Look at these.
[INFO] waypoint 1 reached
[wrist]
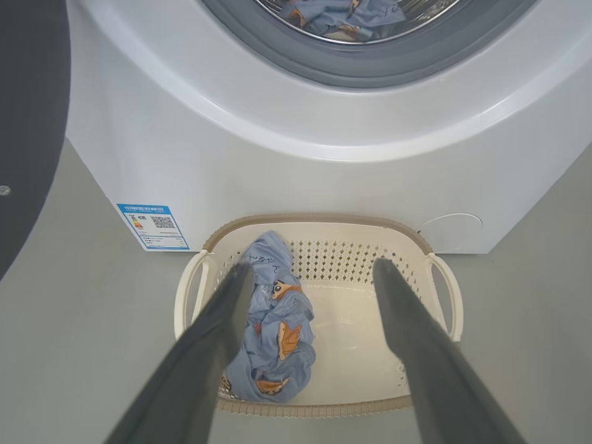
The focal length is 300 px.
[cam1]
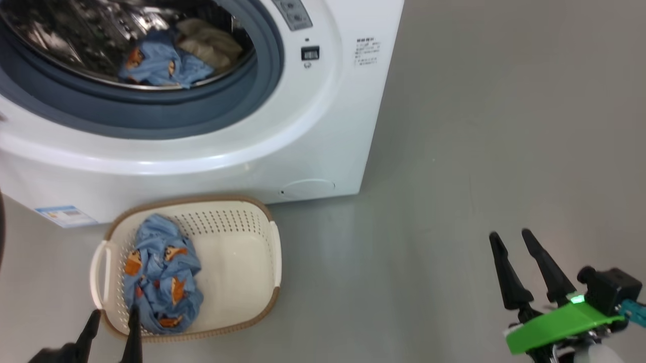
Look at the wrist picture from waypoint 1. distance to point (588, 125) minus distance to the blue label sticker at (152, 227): -14 centimetres
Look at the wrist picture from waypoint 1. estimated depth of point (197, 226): 39 centimetres
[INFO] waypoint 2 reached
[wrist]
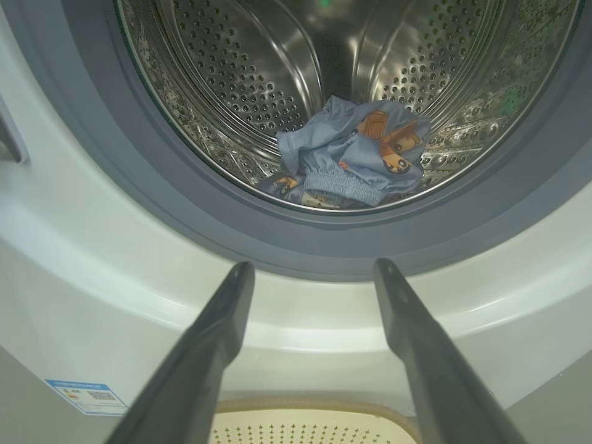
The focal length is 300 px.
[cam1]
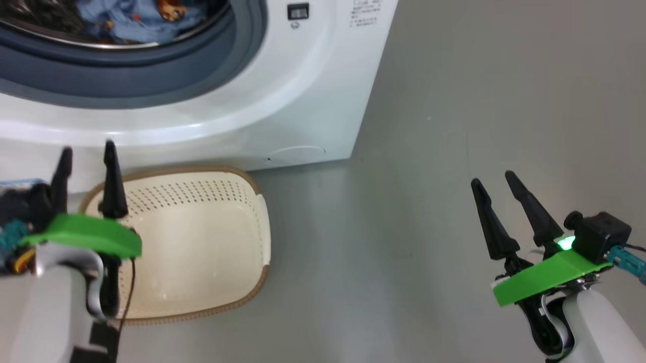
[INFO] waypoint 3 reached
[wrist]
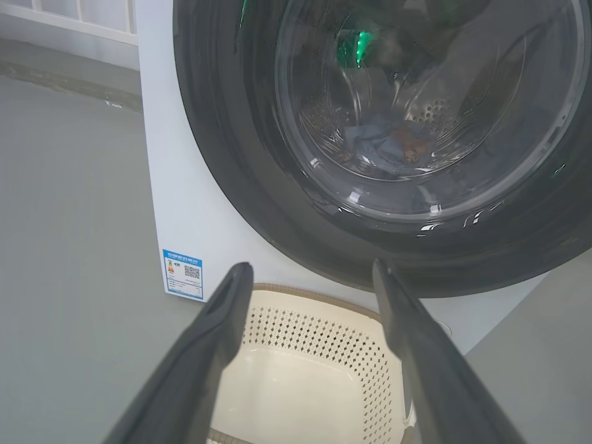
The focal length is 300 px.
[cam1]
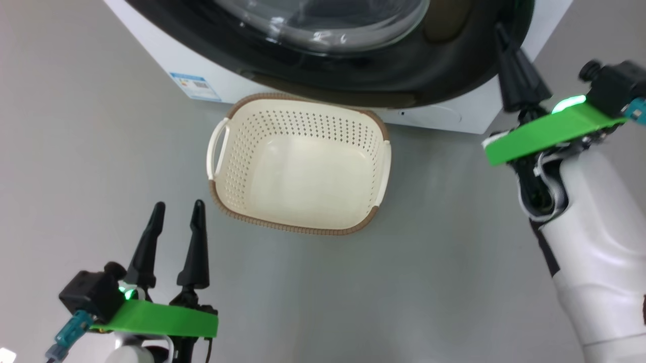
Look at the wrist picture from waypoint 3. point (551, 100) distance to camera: 27 centimetres
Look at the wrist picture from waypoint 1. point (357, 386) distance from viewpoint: 35 centimetres
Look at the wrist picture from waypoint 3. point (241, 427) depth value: 41 centimetres
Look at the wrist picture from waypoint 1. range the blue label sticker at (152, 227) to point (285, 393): 25 centimetres
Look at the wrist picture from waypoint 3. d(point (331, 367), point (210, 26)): 47 centimetres
